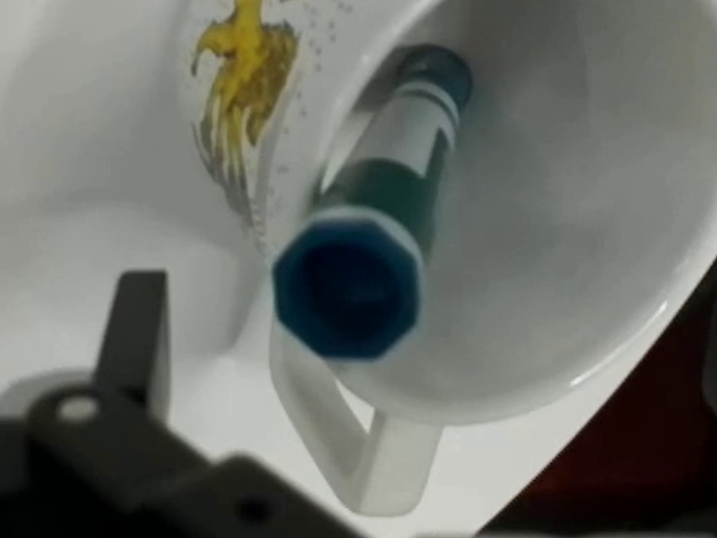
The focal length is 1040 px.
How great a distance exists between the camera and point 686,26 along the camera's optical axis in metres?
0.197

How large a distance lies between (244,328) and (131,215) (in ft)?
0.165

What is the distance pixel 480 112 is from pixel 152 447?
175 mm

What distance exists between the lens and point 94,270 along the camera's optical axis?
0.826ft

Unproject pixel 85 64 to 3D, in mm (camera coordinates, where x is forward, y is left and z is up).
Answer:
(227, 61, 46)

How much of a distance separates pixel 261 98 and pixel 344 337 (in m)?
0.055

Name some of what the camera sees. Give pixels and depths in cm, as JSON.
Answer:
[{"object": "green marker", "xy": [391, 195], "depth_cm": 15.6}, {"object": "white mug", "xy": [588, 162], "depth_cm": 23.7}]

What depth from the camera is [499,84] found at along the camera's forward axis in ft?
0.850

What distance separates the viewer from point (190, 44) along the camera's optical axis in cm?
22.8

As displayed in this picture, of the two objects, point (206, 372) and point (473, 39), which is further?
point (206, 372)

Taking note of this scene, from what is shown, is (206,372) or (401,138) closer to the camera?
(401,138)

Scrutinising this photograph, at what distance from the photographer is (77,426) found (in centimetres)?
11.1

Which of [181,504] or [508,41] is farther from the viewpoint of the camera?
[508,41]

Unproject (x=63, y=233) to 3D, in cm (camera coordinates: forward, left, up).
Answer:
(24.3, 7.1, 0.8)

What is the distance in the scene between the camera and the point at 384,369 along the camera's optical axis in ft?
0.679

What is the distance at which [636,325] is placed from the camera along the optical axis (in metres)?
0.218

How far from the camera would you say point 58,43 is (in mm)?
221

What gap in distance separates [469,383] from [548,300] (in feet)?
0.098
